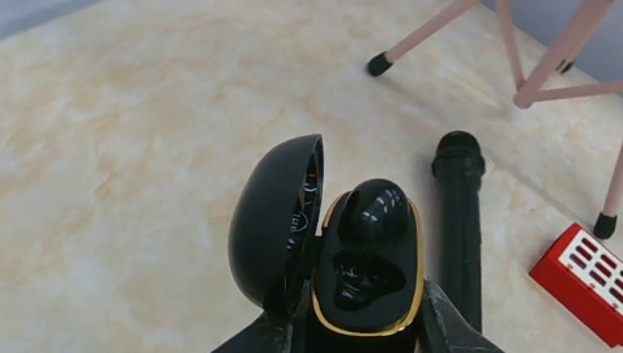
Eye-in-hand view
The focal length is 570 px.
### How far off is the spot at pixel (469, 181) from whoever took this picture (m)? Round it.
Roughly 0.49 metres from the viewpoint.

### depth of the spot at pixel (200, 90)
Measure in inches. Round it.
Looks like 21 inches.

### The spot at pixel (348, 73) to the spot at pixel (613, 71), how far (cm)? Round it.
The distance is about 42 centimetres.

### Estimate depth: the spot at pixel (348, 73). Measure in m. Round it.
The spot at pixel (348, 73) sits about 0.61 metres away.

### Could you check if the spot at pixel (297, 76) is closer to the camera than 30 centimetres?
No.

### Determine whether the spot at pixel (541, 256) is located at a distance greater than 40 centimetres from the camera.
Yes.

